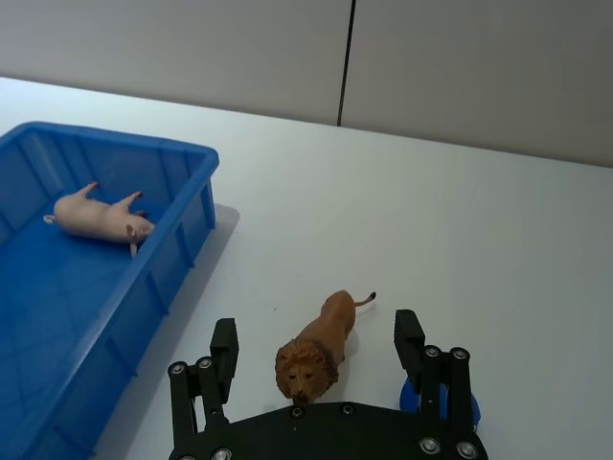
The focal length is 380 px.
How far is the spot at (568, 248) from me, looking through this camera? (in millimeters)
352 mm.

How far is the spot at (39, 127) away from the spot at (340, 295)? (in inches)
roughly 11.4 in

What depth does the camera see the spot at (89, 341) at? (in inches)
It's roughly 7.4 in from the lens.

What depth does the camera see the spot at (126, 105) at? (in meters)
About 0.493 m.

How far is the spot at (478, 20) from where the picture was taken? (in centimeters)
Estimated at 38.2 cm.

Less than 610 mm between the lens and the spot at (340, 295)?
Yes.

